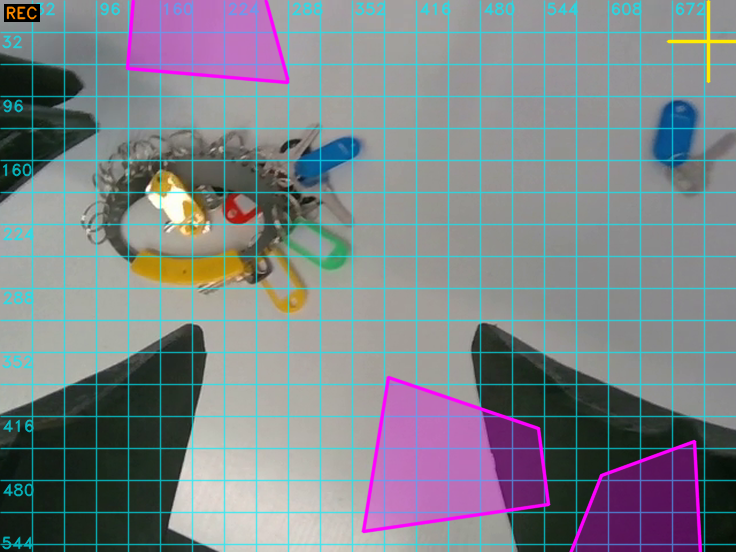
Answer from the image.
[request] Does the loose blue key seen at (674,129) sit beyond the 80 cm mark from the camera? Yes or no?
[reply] no
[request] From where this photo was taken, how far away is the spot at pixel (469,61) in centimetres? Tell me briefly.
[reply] 34.9 cm or so.
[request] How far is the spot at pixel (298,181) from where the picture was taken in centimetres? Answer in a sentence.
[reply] That's 33.9 cm.
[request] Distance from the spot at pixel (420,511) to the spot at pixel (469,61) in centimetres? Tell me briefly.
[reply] 30.1 cm or so.
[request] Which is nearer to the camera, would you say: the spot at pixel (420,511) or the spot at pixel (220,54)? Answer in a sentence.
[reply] It looks like the spot at pixel (420,511) is nearer.
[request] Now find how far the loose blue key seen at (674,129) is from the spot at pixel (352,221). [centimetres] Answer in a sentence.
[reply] It's about 21.9 cm.
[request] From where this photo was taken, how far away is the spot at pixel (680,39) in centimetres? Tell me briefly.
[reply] Somewhere near 34.5 cm.
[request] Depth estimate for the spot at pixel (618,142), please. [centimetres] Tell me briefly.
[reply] Looks like 33.6 cm.
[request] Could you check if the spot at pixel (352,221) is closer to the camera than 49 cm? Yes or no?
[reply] yes
